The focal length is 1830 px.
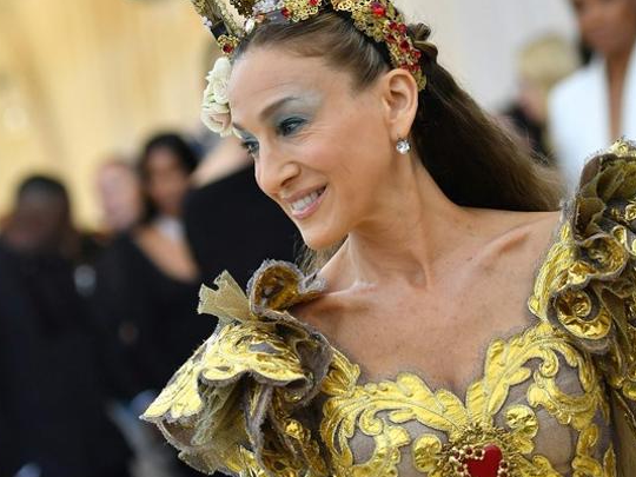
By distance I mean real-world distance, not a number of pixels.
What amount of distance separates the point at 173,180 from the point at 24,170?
6.61 meters

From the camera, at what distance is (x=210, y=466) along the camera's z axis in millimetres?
2447

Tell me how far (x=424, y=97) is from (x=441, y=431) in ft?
1.72

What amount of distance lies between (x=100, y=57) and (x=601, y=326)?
31.4 ft

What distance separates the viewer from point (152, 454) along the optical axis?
7.57 metres

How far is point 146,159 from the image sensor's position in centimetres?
666

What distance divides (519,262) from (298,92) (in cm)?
39

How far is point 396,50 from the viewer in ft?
8.27

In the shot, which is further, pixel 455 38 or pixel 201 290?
pixel 455 38

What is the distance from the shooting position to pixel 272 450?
2.41 m

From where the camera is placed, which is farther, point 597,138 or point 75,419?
point 75,419

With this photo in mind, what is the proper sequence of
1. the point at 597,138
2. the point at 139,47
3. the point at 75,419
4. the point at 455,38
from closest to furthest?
the point at 597,138, the point at 75,419, the point at 455,38, the point at 139,47

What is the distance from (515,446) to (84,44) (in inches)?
384

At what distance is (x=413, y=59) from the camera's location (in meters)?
2.55

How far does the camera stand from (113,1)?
11282 millimetres

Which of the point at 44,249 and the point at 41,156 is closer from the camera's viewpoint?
the point at 44,249

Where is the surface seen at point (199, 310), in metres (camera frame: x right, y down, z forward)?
(-0.16, 0.10, 2.44)

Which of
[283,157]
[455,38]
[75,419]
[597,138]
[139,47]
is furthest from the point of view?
[139,47]

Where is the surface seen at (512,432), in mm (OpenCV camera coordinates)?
(249, 248, 2347)

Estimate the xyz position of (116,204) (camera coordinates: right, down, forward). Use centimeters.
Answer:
(-81, -14, 735)

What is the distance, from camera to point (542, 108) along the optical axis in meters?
6.42

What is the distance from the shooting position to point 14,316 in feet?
21.2

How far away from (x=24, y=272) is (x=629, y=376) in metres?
4.39
